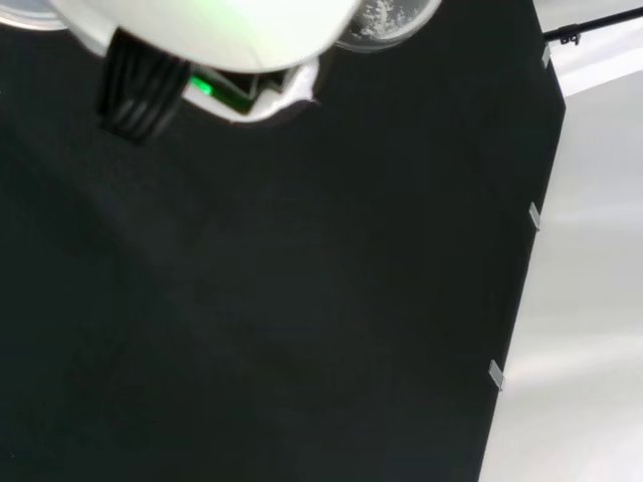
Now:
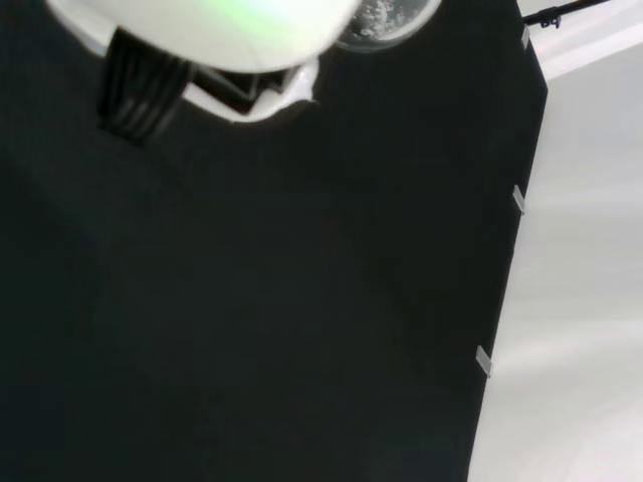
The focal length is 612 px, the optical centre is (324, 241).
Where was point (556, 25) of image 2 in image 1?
[575, 42]
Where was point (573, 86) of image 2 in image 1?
[590, 104]
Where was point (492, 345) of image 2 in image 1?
[505, 359]
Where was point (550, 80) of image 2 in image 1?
[568, 97]
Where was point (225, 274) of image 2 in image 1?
[260, 294]
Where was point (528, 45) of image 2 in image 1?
[548, 63]
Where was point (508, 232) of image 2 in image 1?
[523, 248]
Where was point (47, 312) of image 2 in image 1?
[105, 333]
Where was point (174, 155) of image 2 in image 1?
[218, 183]
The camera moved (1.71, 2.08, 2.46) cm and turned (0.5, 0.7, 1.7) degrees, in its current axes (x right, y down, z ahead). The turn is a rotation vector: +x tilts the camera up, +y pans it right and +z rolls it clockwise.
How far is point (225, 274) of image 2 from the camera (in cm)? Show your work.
In image 1: (260, 294)
Lens distortion: small
With the camera's turn undone = (260, 294) rotated by (-0.5, -0.7, -1.7) degrees = (254, 301)
Parallax in x = 254 - 225 = 29 px
Pixels from centre = 254 - 324 = -70 px
Depth = (focal length * move right - pixels from centre * move ahead) / parallax = (612 * 1.71 - (-70) * 2.46) / 29 = (1046.52 - (-172.2)) / 29 = 1218.72 / 29 = 42.0 cm
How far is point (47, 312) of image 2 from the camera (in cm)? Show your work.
In image 1: (105, 333)
Lens distortion: small
With the camera's turn undone = (105, 333) rotated by (-0.5, -0.7, -1.7) degrees = (99, 345)
Parallax in x = 99 - 47 = 52 px
Pixels from centre = 99 - 324 = -225 px
Depth = (focal length * move right - pixels from centre * move ahead) / parallax = (612 * 1.71 - (-225) * 2.46) / 52 = (1046.52 - (-553.5)) / 52 = 1600.02 / 52 = 30.8 cm
